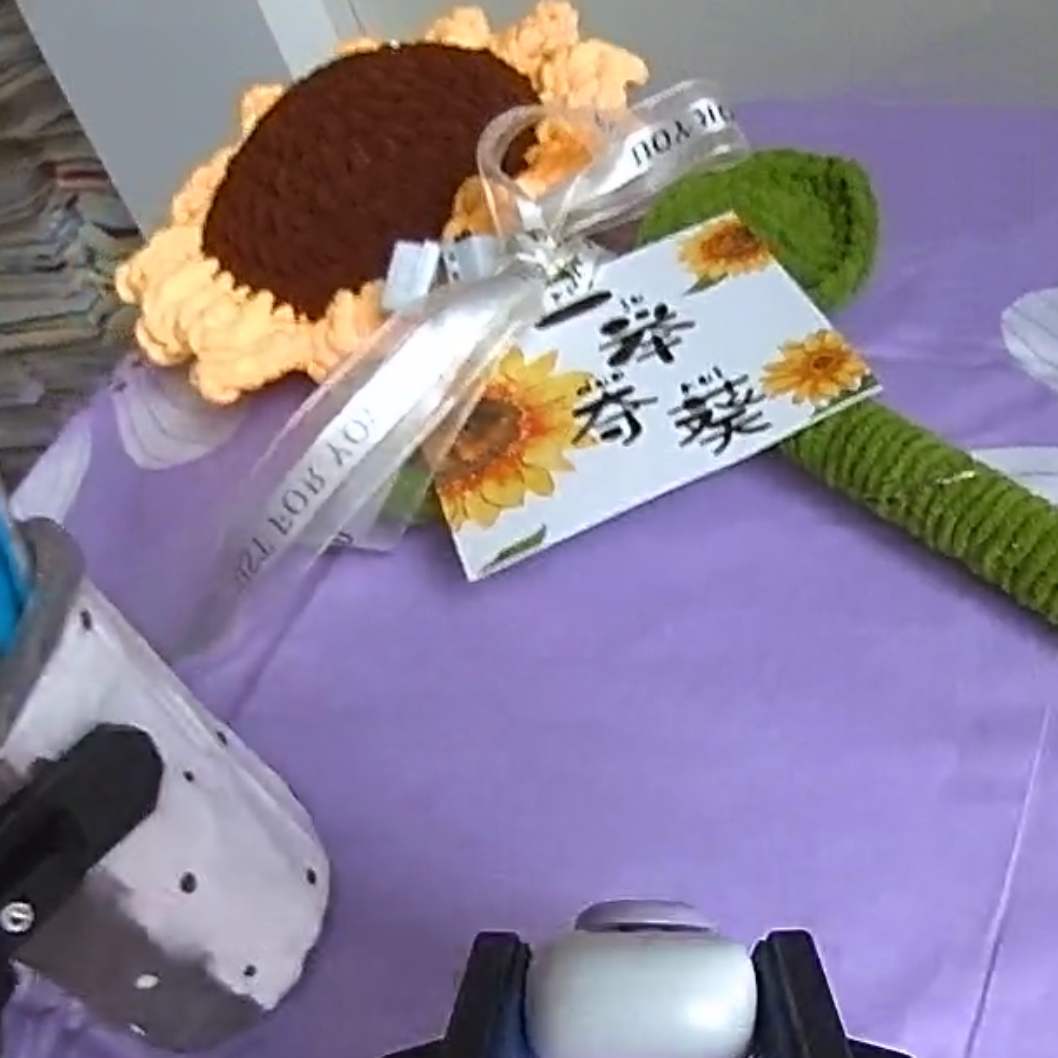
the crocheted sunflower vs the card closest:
the card
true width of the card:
11 cm
